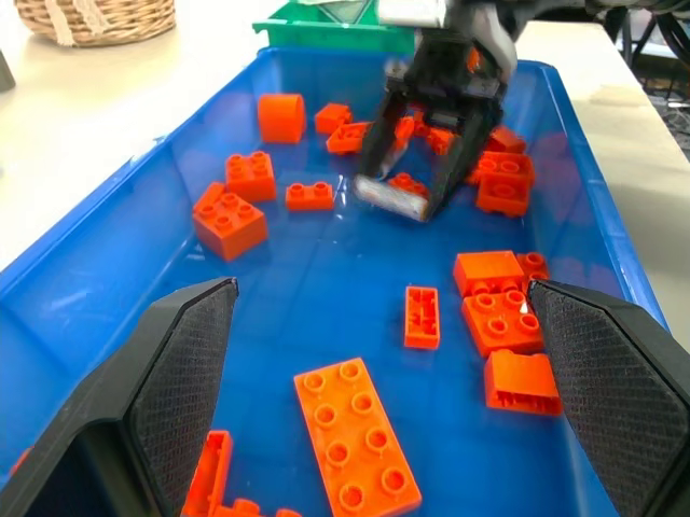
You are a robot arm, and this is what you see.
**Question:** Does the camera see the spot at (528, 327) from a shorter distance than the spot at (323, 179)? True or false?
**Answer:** True

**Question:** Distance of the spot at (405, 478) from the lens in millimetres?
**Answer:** The depth is 143 millimetres.

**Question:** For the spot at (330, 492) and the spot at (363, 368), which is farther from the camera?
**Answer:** Farther: the spot at (363, 368)

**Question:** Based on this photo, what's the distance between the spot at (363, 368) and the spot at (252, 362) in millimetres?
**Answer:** The distance is about 52 millimetres.

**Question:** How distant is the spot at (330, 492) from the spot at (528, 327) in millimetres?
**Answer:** It comes to 110 millimetres.

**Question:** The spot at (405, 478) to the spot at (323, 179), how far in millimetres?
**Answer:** I'd say 209 millimetres.

